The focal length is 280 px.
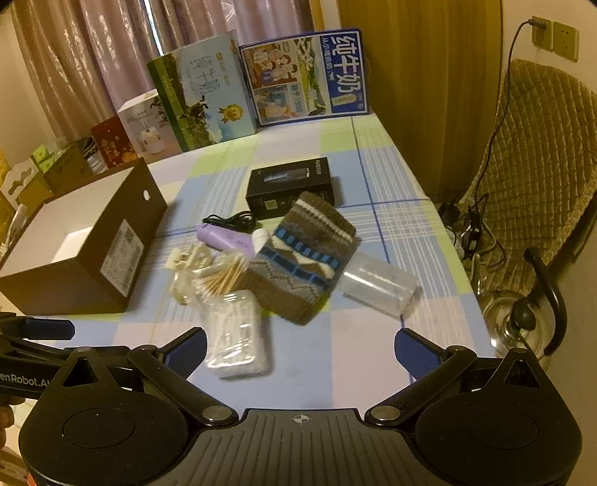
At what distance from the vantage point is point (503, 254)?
669 mm

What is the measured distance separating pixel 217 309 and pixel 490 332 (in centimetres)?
43.5

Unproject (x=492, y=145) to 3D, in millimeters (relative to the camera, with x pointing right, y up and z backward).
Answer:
(583, 304, -690)

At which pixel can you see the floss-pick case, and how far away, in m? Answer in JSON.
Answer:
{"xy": [236, 337], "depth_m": 0.269}

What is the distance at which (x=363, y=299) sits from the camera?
293mm

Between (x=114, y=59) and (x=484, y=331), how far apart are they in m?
1.946

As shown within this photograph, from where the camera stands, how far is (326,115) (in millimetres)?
668

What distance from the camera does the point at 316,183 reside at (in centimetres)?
40.1

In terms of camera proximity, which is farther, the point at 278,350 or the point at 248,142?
the point at 248,142

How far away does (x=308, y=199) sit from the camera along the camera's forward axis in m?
0.339

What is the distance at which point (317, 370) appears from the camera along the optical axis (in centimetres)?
25.8

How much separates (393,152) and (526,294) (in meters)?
0.511

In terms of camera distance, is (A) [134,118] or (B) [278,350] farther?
(A) [134,118]

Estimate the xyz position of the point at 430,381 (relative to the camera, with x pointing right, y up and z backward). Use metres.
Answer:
(0.036, -0.037, -0.066)

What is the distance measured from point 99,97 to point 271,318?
179.2cm

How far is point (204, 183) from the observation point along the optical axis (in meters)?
0.555

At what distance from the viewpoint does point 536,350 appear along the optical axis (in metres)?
0.304

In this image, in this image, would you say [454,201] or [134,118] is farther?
[454,201]
